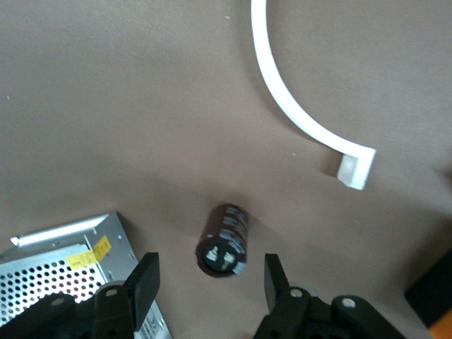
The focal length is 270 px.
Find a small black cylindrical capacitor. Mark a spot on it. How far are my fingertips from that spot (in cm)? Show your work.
Where the fingertips would meet: at (211, 276), depth ≈ 16.4 cm
Small black cylindrical capacitor: at (220, 256), depth ≈ 15.4 cm
Forward = object depth − fingertip depth = 15.4 − 16.4 = -1.0 cm
Right of the fingertips ≈ 0.6 cm
Down from the fingertips ≈ -1.5 cm
Straight-line distance = √(forward² + right² + down²) = √((-1.0)² + 0.6² + (-1.5)²) = 1.9 cm
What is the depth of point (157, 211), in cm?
20.2
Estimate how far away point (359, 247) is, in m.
0.194
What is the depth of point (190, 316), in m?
0.225
